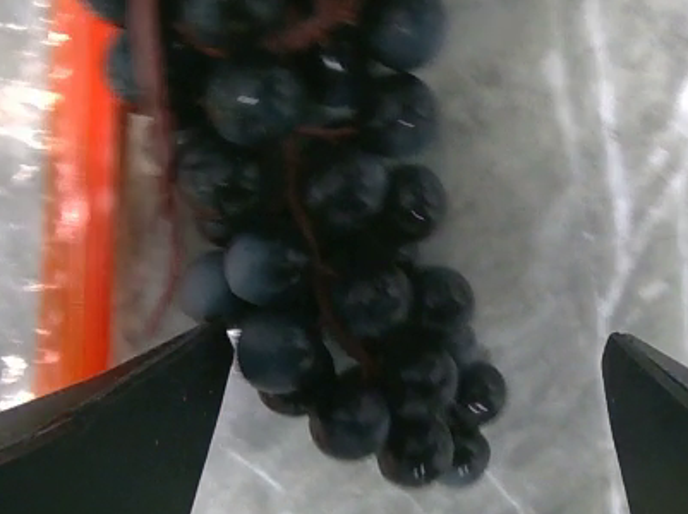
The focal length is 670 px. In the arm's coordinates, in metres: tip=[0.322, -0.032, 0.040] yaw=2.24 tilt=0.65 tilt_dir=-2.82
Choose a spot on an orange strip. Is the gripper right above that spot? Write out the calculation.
Orange strip: at (86, 115)
Spot straight below the gripper: (413, 344)
Offset right in the picture ≈ -0.066 m
Offset up in the picture ≈ 0.049 m
Picture right, in the arm's axes = (cos(yaw), sin(yaw)) = (cos(2.24), sin(2.24)) = (-0.620, 0.784)
Picture up, in the arm's axes = (-sin(yaw), cos(yaw)) = (-0.784, -0.620)
Move = offset right · picture right + offset up · picture up = -0.066 · (-0.620, 0.784) + 0.049 · (-0.784, -0.620) = (0.003, -0.082) m
New position = tip + move = (0.322, -0.032) + (0.003, -0.082) = (0.325, -0.114) m
Length of the move = √(0.003² + (-0.082)²) = 0.082 m
Lined up (within 0.02 m)? 0.082 ≥ 0.02, so no
